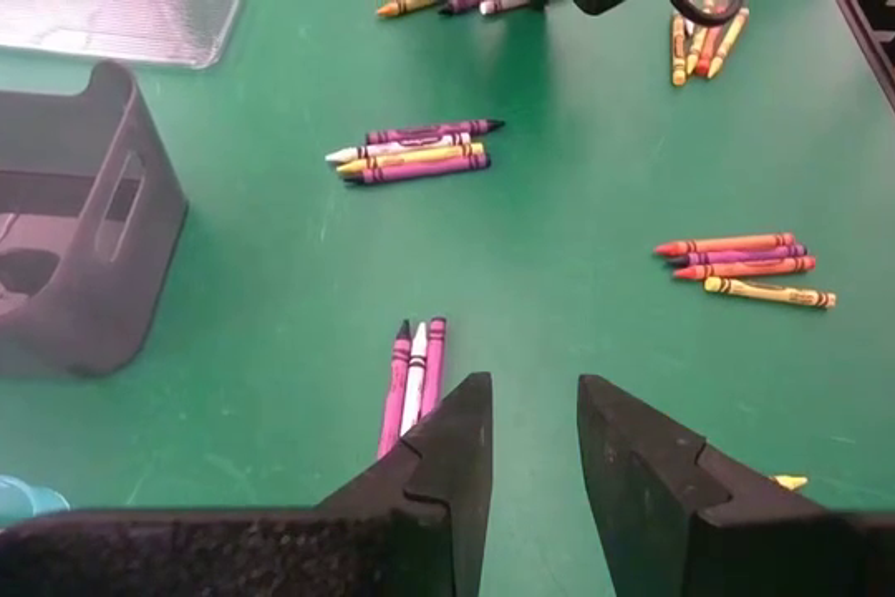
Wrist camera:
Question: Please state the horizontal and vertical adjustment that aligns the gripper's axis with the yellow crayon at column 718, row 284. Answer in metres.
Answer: The sideways and vertical offset from the gripper's axis to the yellow crayon at column 718, row 284 is 0.125m to the right and 0.042m down.

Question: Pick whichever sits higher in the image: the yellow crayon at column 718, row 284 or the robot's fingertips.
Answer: In the image, the yellow crayon at column 718, row 284 appears higher than the robot's fingertips.

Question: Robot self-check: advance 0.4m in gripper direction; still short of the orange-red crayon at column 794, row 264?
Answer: no

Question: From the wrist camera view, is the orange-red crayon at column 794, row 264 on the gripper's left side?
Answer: no

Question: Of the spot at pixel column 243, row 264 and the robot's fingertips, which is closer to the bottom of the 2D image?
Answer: The robot's fingertips are nearer the bottom of the 2D image than the spot at pixel column 243, row 264.

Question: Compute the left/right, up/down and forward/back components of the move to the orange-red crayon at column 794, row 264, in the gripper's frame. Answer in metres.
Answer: Go 0.177m to the right, 0.034m down and 0.221m forward.

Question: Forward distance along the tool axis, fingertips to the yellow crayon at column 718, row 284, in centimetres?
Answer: About 20.5cm, forward only.

